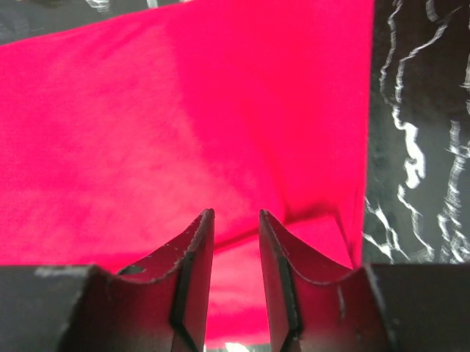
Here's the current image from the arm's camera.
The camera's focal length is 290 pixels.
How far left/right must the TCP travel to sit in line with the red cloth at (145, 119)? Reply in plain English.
The TCP must translate sideways to align with the red cloth, by 3.0 inches left.
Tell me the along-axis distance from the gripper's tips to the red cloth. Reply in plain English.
In the pointing direction, the distance still to close between the jaws and the red cloth is 4.5 inches.
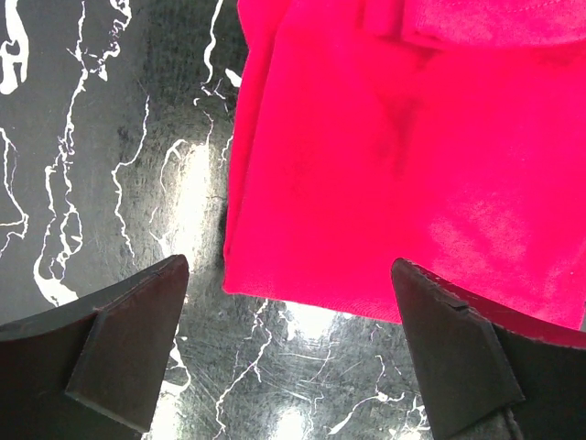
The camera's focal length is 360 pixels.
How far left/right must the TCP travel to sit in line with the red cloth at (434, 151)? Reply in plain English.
The TCP must translate sideways to align with the red cloth, by 2.5 inches right.
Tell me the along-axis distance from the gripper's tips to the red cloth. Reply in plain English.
In the pointing direction, the distance still to close between the jaws and the red cloth is 1.8 inches.
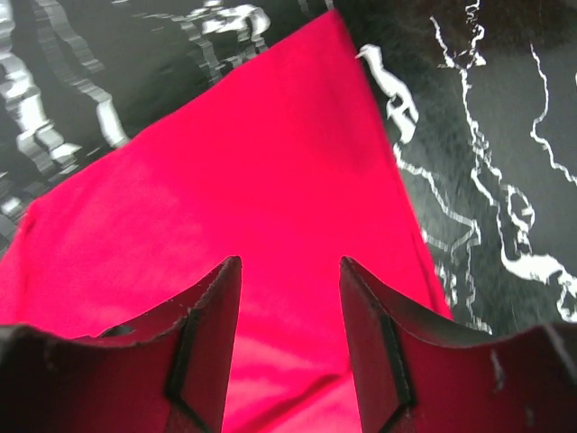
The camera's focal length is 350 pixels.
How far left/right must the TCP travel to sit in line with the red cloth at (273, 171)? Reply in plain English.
The TCP must translate sideways to align with the red cloth, by 0.3 inches left.
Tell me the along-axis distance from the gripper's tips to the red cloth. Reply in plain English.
In the pointing direction, the distance still to close between the jaws and the red cloth is 2.6 inches.
